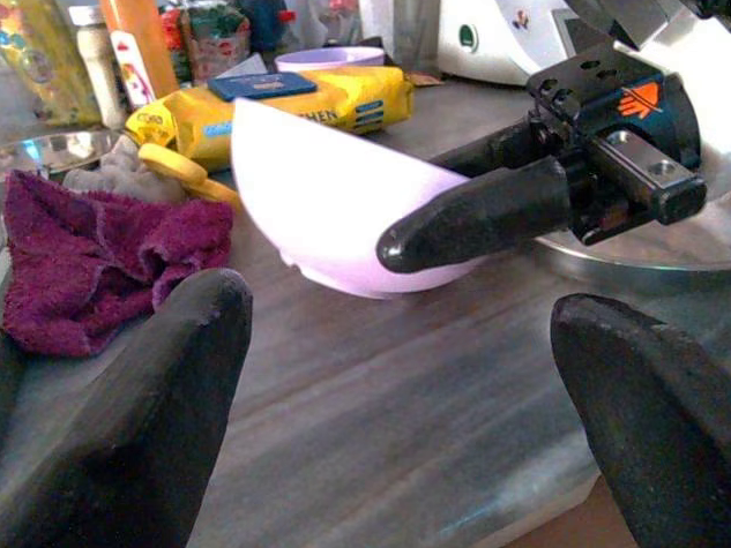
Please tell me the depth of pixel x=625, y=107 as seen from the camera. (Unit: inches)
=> about 5.6 inches
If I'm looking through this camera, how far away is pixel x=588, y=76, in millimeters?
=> about 153 millimeters
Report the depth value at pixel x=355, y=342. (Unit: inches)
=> about 8.3 inches
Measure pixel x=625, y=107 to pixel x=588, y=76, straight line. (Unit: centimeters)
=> about 1.9 centimeters
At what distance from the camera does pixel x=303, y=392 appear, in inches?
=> about 7.4 inches
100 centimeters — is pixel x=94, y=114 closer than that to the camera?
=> yes
